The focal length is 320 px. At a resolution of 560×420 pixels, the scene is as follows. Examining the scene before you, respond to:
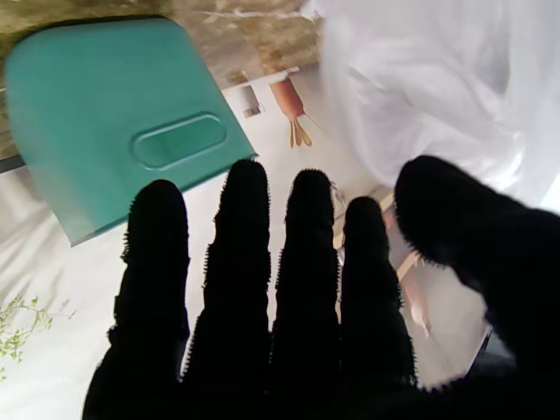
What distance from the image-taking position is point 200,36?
0.357 meters

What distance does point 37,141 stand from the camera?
0.261 m

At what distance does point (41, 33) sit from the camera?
230 mm

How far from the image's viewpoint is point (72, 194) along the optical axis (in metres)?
0.249

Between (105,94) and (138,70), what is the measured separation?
3.4cm

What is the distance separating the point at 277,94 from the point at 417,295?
28.08 inches

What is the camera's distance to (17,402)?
500mm

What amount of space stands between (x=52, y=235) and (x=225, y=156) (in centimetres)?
41.9

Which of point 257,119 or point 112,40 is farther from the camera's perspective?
point 257,119

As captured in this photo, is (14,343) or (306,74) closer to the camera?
(14,343)

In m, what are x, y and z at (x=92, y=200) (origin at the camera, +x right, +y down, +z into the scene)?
(-0.134, -0.007, 0.238)

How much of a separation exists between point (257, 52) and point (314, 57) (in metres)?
0.243

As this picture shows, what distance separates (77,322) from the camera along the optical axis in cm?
55.0

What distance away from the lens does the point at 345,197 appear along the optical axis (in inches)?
33.08

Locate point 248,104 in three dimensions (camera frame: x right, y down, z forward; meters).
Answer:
(-0.072, -0.246, 0.749)

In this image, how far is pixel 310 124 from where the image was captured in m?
0.825

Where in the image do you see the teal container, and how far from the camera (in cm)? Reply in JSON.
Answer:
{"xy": [101, 105], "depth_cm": 23.4}

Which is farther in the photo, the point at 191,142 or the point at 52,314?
the point at 52,314
